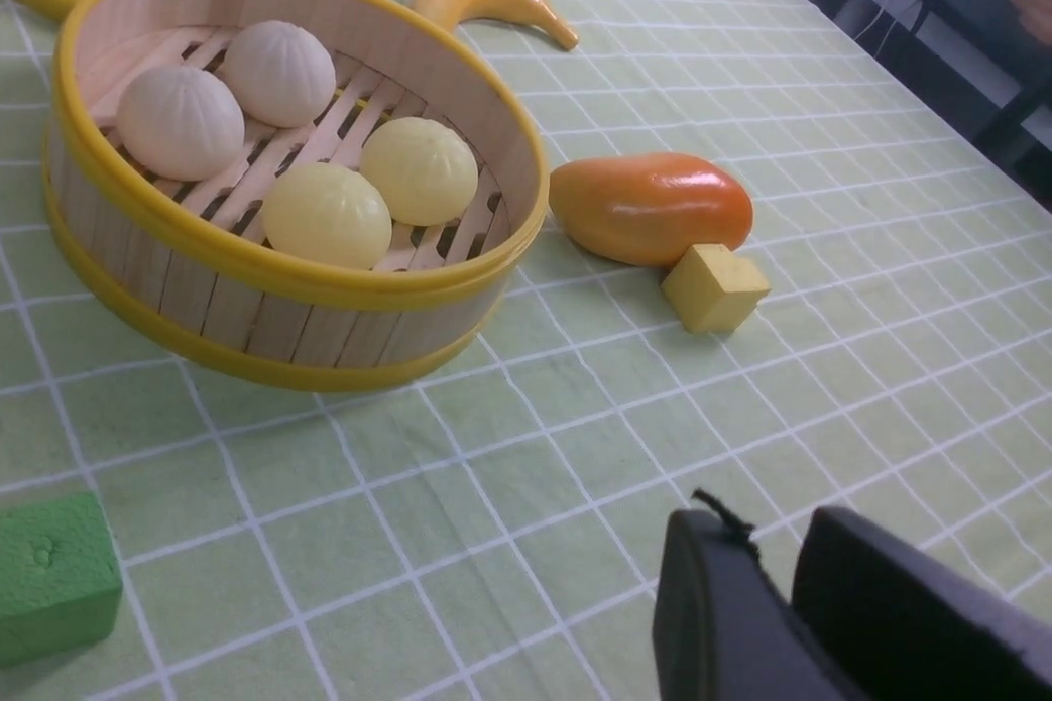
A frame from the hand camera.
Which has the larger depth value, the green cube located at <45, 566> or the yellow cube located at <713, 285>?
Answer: the yellow cube
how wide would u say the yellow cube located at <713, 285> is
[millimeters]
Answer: 50 mm
